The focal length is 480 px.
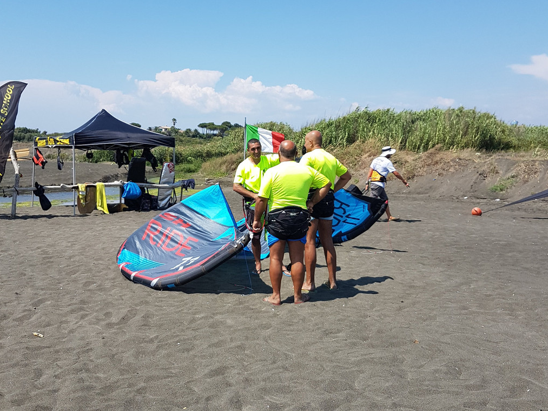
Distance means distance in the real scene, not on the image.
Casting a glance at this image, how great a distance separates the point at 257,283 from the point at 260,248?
639 millimetres

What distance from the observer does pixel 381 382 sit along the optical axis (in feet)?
11.7

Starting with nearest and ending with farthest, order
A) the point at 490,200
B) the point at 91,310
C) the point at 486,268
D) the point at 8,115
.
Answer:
the point at 91,310 < the point at 486,268 < the point at 8,115 < the point at 490,200

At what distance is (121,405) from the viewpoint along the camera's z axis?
3262 millimetres

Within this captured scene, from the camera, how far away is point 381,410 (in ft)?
10.5

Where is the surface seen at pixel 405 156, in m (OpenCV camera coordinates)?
(5.89, -2.21, 21.53)

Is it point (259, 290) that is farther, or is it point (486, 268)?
point (486, 268)

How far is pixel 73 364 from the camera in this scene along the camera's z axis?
3.87 meters

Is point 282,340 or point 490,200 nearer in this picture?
point 282,340

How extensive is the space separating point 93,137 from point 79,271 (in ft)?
26.0

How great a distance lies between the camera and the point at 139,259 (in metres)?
6.87

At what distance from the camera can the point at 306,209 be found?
5211mm

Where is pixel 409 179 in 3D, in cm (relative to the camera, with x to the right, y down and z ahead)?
(556, -106, 1985)

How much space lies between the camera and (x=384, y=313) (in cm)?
509

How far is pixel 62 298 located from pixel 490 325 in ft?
15.3

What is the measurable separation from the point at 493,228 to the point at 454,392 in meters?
8.20

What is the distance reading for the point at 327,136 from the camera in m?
25.5

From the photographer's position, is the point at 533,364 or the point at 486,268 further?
the point at 486,268

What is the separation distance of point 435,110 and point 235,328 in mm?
21955

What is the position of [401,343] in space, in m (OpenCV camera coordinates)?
(1.13, 1.23, 4.28)

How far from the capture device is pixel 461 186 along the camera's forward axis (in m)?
18.0

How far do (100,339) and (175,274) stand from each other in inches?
59.4

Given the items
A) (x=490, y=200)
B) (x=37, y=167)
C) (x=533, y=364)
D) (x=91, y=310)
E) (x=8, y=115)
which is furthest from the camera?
(x=37, y=167)
